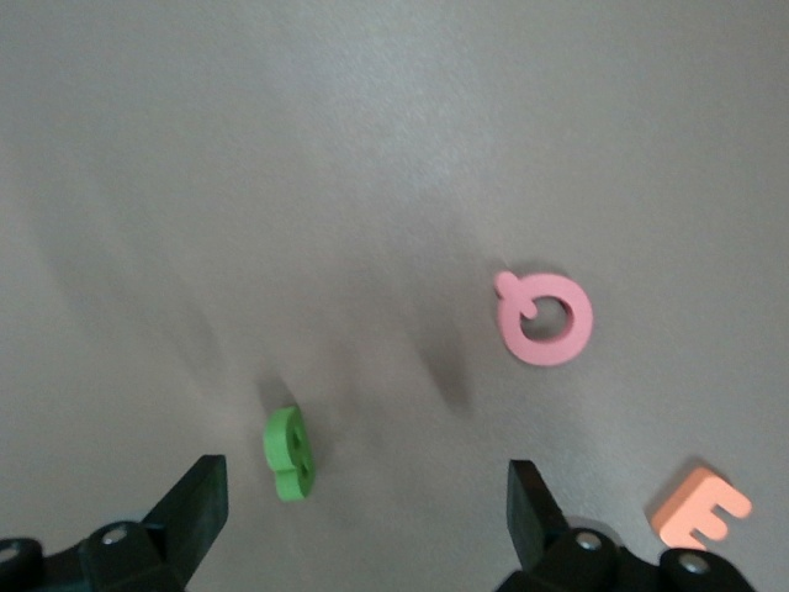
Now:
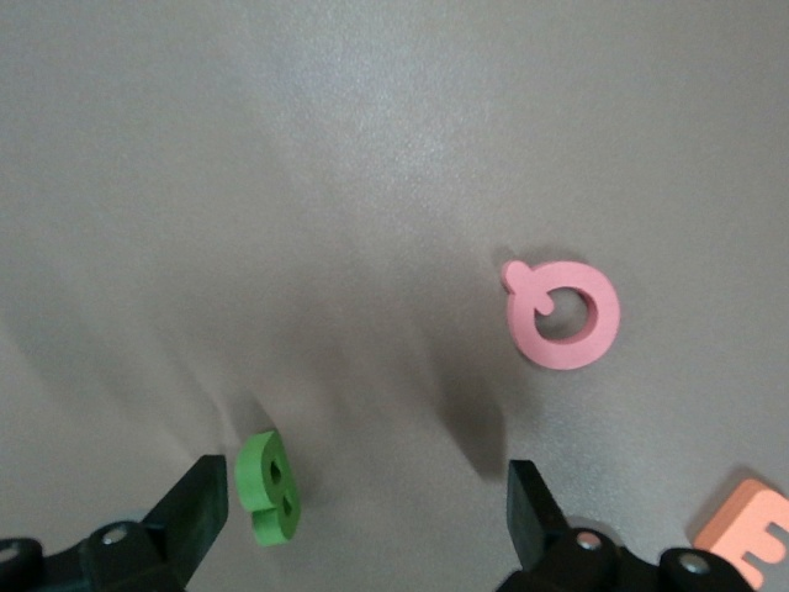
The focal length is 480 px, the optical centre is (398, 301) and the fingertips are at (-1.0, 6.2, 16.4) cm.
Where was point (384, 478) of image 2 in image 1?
[388, 452]
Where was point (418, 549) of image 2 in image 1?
[414, 515]
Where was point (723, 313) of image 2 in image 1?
[683, 324]
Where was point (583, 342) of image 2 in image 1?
[561, 343]
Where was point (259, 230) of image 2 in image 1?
[291, 236]
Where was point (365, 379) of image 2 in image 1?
[375, 366]
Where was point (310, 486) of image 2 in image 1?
[324, 453]
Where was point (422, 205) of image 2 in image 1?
[428, 219]
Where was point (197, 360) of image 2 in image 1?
[231, 341]
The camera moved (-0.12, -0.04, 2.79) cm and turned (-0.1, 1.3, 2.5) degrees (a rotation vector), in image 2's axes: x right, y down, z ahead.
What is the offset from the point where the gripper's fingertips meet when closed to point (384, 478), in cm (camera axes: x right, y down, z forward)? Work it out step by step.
Match in image 1: (388, 452)
Lens distortion: small
Corrected for the turn = (388, 452) rotated by (0.1, -1.3, -2.5) degrees = (384, 452)
Disparity in y = 452 − 478 = -26 px
Pixels from centre = 452 − 301 = 151 px
Depth = (focal length × move down − pixels from centre × move ahead) / disparity = (480 × (-0.04) − 151 × 2.79) / (-26) = (-19.2 − 421.29) / (-26) = -440.49 / (-26) = 16.9 cm
Right of the camera = (x − centre x) × depth / focal length = (384 − 398) × 16.9 / 480 = -0.5 cm
Down from the camera = (y − centre y) × depth / focal length = (478 − 301) × 16.9 / 480 = 6.2 cm
From the fingertips = (right, down, depth) − fingertips = (-0.5, 6.2, 16.9) − (-1.0, 6.2, 16.4) = (0.5, 0.0, 0.5) cm
Would the fingertips close on that exact spot? yes
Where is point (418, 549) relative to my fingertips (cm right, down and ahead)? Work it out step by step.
Match in image 1: (414, 515)
Lens distortion: small
Corrected for the turn = (414, 515) rotated by (0.1, -1.3, -2.5) degrees = (412, 513)
Disparity in y = 513 − 549 = -36 px
Pixels from centre = 513 − 301 = 212 px
Depth = (focal length × move down − pixels from centre × move ahead) / disparity = (480 × (-0.04) − 212 × 2.79) / (-36) = (-19.2 − 591.48) / (-36) = -610.68 / (-36) = 17.0 cm
Right of the camera = (x − centre x) × depth / focal length = (418 − 398) × 17.0 / 480 = 0.7 cm
Down from the camera = (y − centre y) × depth / focal length = (549 − 301) × 17.0 / 480 = 8.8 cm
From the fingertips = (right, down, depth) − fingertips = (0.7, 8.8, 17.0) − (-1.0, 6.2, 16.4) = (1.7, 2.6, 0.6) cm
Would the fingertips close on that exact spot? no
